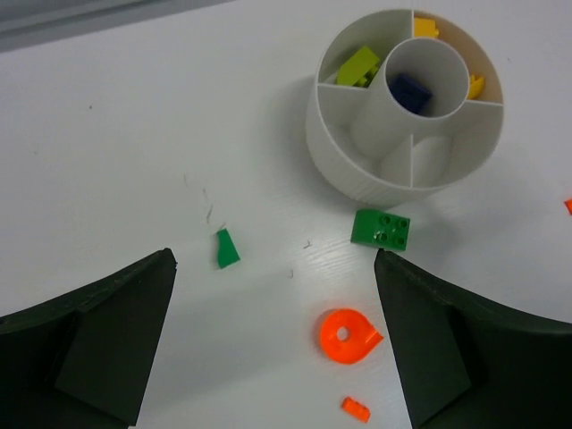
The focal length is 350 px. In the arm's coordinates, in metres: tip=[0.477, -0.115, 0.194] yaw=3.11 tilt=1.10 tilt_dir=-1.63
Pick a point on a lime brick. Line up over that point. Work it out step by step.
Lime brick: pixel (357, 66)
Going straight down, the gripper lands at: (269, 279)
Offset right in the picture: about 0.074 m
Offset up in the picture: about 0.175 m
Picture right, in the arm's axes = (cos(yaw), sin(yaw)) = (cos(3.11), sin(3.11)) = (-1.000, 0.032)
Picture up, in the arm's axes = (-sin(yaw), cos(yaw)) = (-0.032, -1.000)
Move = offset right * picture right + offset up * picture up = 0.074 * (-1.000, 0.032) + 0.175 * (-0.032, -1.000) = (-0.080, -0.173) m
Target = tip + move = (0.477, -0.115) + (-0.080, -0.173) = (0.397, -0.288) m
Distance to move = sqrt((-0.080)^2 + (-0.173)^2) = 0.191 m
Already lined up (within 0.02 m)? 0.191 >= 0.02, so no
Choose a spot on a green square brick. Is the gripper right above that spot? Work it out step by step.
Green square brick: pixel (382, 230)
Going straight down, the gripper lands at: (269, 279)
Offset right in the picture: about 0.104 m
Offset up in the picture: about 0.042 m
Picture right, in the arm's axes = (cos(yaw), sin(yaw)) = (cos(3.11), sin(3.11)) = (-1.000, 0.032)
Picture up, in the arm's axes = (-sin(yaw), cos(yaw)) = (-0.032, -1.000)
Move = offset right * picture right + offset up * picture up = 0.104 * (-1.000, 0.032) + 0.042 * (-0.032, -1.000) = (-0.105, -0.039) m
Target = tip + move = (0.477, -0.115) + (-0.105, -0.039) = (0.372, -0.154) m
Distance to move = sqrt((-0.105)^2 + (-0.039)^2) = 0.112 m
Lined up (within 0.02 m)? 0.112 >= 0.02, so no
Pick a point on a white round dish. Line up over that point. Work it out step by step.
White round dish: pixel (357, 184)
Going straight down, the gripper lands at: (269, 279)
Offset right in the picture: about 0.069 m
Offset up in the picture: about 0.069 m
Picture right, in the arm's axes = (cos(yaw), sin(yaw)) = (cos(3.11), sin(3.11)) = (-1.000, 0.032)
Picture up, in the arm's axes = (-sin(yaw), cos(yaw)) = (-0.032, -1.000)
Move = offset right * picture right + offset up * picture up = 0.069 * (-1.000, 0.032) + 0.069 * (-0.032, -1.000) = (-0.071, -0.067) m
Target = tip + move = (0.477, -0.115) + (-0.071, -0.067) = (0.406, -0.182) m
Distance to move = sqrt((-0.071)^2 + (-0.067)^2) = 0.098 m
Already lined up (within 0.02 m)? 0.098 >= 0.02, so no
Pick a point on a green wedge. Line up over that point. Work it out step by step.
Green wedge: pixel (227, 248)
Going straight down, the gripper lands at: (269, 279)
Offset right in the picture: about -0.038 m
Offset up in the picture: about 0.026 m
Picture right, in the arm's axes = (cos(yaw), sin(yaw)) = (cos(3.11), sin(3.11)) = (-1.000, 0.032)
Picture up, in the arm's axes = (-sin(yaw), cos(yaw)) = (-0.032, -1.000)
Move = offset right * picture right + offset up * picture up = -0.038 * (-1.000, 0.032) + 0.026 * (-0.032, -1.000) = (0.037, -0.027) m
Target = tip + move = (0.477, -0.115) + (0.037, -0.027) = (0.514, -0.142) m
Distance to move = sqrt(0.037^2 + (-0.027)^2) = 0.046 m
Already lined up (within 0.02 m)? 0.046 >= 0.02, so no
